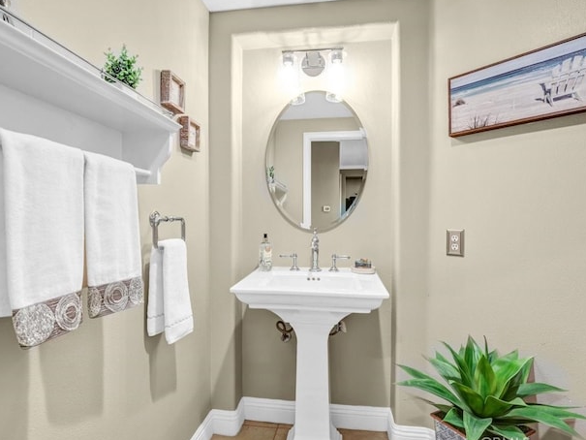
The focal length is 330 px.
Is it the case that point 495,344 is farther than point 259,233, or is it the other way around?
point 259,233

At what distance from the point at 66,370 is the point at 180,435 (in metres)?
0.87

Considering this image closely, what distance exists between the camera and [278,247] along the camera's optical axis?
6.93 feet

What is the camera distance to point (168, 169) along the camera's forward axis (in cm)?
149

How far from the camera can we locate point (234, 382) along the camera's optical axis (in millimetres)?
1974

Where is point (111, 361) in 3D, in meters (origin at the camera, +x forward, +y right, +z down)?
(1.14, -0.62, 0.49)

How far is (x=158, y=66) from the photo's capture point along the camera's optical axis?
4.65ft

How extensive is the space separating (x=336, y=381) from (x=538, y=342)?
112cm

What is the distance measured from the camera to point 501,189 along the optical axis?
59.0 inches

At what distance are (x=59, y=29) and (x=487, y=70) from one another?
1.65 meters

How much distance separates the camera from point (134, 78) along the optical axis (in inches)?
40.1

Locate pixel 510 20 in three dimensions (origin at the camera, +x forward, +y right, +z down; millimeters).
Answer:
(1456, 943, -862)

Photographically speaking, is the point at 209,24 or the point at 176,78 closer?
the point at 176,78

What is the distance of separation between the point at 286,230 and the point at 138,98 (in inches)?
49.0

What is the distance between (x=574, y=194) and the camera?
1274 millimetres

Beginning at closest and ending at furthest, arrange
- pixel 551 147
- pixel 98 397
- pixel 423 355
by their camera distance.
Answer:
1. pixel 98 397
2. pixel 551 147
3. pixel 423 355

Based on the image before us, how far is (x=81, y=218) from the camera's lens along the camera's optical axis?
0.77m

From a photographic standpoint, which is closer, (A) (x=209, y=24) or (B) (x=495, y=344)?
(B) (x=495, y=344)

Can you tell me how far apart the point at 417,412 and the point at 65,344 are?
1.72 meters

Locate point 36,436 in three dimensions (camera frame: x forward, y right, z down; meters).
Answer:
(0.87, -0.67, 0.56)

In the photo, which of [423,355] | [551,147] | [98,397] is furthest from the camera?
[423,355]

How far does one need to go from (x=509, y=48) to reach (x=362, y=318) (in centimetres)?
154

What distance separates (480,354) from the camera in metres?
1.29
